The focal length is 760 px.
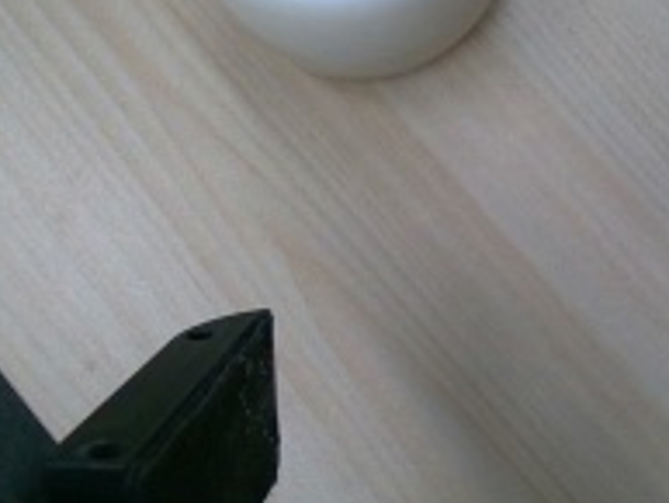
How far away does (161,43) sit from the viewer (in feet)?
0.613

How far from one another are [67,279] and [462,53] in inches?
4.06

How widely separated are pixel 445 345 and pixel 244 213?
54 mm

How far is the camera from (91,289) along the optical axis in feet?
0.597

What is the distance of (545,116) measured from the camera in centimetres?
16.6

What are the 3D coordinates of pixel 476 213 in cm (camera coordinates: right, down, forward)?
(3.2, -0.9, 16.7)

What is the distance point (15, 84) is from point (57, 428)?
8.0cm

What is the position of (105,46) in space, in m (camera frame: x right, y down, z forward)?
(-0.051, -0.047, 0.189)

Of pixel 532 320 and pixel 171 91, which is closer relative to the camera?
pixel 532 320

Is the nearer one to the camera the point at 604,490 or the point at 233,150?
the point at 604,490

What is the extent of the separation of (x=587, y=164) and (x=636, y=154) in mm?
11

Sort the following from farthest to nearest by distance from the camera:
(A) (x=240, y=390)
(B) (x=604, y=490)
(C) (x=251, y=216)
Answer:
1. (C) (x=251, y=216)
2. (B) (x=604, y=490)
3. (A) (x=240, y=390)

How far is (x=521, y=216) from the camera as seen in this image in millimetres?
164

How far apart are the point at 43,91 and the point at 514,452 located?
0.445 feet

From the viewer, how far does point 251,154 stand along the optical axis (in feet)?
0.587

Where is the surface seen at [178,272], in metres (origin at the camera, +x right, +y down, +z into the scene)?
(-0.034, 0.005, 0.178)

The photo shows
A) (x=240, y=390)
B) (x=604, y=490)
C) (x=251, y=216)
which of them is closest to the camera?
(x=240, y=390)

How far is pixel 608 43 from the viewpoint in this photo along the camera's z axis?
165 mm

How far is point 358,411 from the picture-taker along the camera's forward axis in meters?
0.166

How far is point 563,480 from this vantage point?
155 millimetres

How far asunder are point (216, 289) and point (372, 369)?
3.9cm

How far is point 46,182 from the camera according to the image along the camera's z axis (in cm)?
18.8

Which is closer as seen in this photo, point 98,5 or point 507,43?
point 507,43
